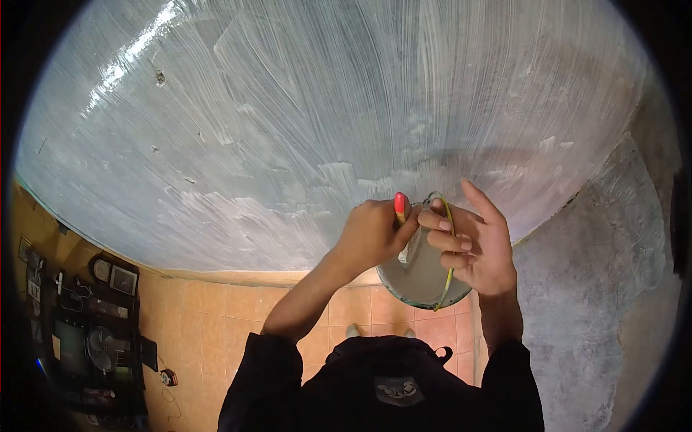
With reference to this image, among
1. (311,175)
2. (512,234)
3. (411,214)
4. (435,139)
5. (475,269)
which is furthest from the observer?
(512,234)

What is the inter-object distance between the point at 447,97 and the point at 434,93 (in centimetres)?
2.3

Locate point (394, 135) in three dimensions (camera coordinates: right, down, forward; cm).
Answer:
(7.5, -14.5, 34.5)

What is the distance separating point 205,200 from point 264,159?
0.259 m

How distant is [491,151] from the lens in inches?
14.12

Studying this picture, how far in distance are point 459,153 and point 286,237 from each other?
0.586 m

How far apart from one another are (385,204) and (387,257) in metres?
0.068

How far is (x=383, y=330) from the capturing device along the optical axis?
1370 mm

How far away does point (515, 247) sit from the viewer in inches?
33.02

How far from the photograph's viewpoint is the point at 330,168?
42.3cm

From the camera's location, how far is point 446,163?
405 millimetres

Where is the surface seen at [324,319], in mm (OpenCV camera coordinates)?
(-178, 676, 1454)

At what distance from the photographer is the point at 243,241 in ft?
2.488

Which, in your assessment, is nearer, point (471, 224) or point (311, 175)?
point (471, 224)

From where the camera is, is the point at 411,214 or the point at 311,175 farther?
the point at 311,175

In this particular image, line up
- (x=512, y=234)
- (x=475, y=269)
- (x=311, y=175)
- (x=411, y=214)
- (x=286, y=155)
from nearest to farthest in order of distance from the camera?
(x=475, y=269) < (x=411, y=214) < (x=286, y=155) < (x=311, y=175) < (x=512, y=234)

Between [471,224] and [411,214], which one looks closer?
[471,224]

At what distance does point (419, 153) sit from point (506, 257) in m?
0.253

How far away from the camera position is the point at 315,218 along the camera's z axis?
610 mm

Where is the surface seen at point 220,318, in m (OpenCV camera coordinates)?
(-1.059, 0.780, 1.474)

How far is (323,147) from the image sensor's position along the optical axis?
37.0cm

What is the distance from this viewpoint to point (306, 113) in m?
0.299

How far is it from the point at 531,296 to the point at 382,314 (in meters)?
0.978
